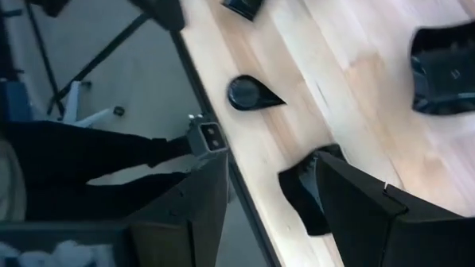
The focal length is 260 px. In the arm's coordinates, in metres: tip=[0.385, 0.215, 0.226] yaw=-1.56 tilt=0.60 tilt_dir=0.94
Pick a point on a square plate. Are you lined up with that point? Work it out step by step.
Square plate: pixel (298, 191)
Where the gripper would land if it went straight down: (354, 135)
Error right in the picture ~ -0.060 m
Error up in the picture ~ -0.067 m
Picture right, in the arm's axes = (cos(yaw), sin(yaw)) = (cos(-1.56), sin(-1.56)) = (0.011, -1.000)
Picture up, in the arm's axes = (-sin(yaw), cos(yaw)) = (1.000, 0.011)
Move = error right * picture right + error up * picture up = -0.060 * (0.011, -1.000) + (-0.067) * (1.000, 0.011) = (-0.068, 0.059) m
Goal = tip + move = (0.385, 0.215) + (-0.068, 0.059) = (0.317, 0.274) m
Length of the move = sqrt((-0.068)**2 + 0.059**2) = 0.090 m
Lined up (within 0.02 m)? 0.090 >= 0.02, so no
